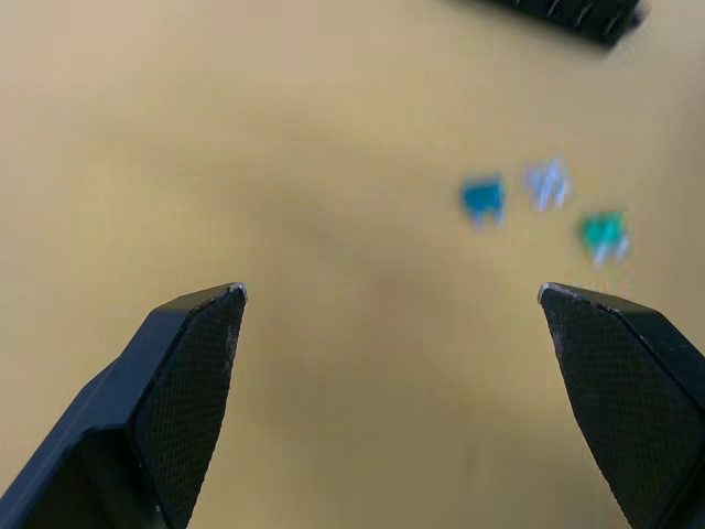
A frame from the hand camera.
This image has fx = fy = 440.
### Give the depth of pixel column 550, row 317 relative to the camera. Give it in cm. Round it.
From where the picture was taken, pixel column 550, row 317 is about 10 cm away.

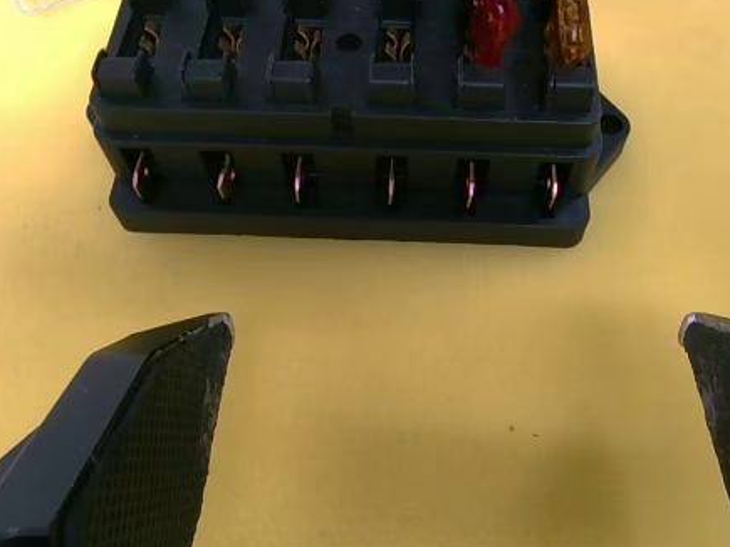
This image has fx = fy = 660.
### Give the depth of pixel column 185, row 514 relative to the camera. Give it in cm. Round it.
From where the picture was taken, pixel column 185, row 514 is about 8 cm away.

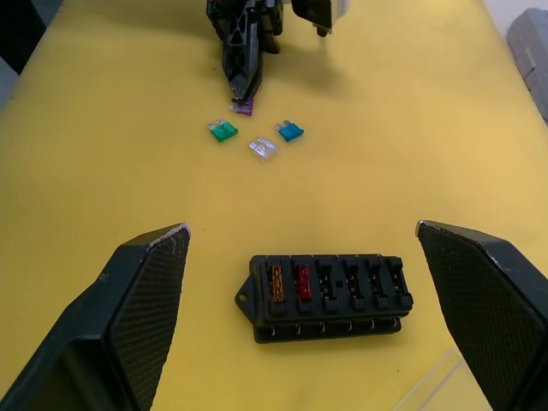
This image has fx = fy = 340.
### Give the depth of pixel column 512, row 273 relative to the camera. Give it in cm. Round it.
From where the picture was taken, pixel column 512, row 273 is about 7 cm away.

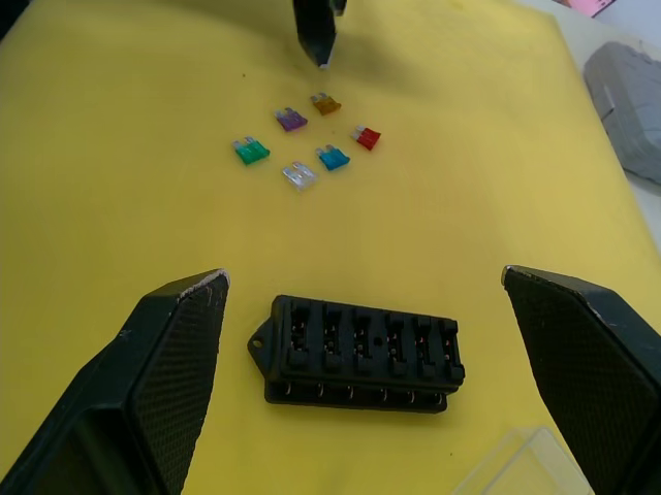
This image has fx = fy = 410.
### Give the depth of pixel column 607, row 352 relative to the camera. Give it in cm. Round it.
From where the picture was taken, pixel column 607, row 352 is about 7 cm away.

